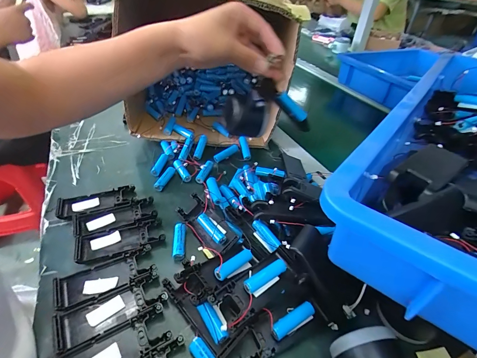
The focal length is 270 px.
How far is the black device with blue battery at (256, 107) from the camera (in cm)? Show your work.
Edge pixels: (223, 113), (307, 114)
Actual span: about 11.5 cm
Span in the image = sqrt((307 - 223)^2 + (114 - 113)^2) = 84 px
Depth = focal length * actual span / span in the image = 270 * 11.5 / 84 = 37.0 cm
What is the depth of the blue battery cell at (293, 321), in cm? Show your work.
Edge pixels: (272, 334), (313, 307)
Actual span: about 5.0 cm
Span in the image = sqrt((313 - 272)^2 + (334 - 307)^2) = 49 px
Depth = focal length * actual span / span in the image = 270 * 5.0 / 49 = 27.6 cm
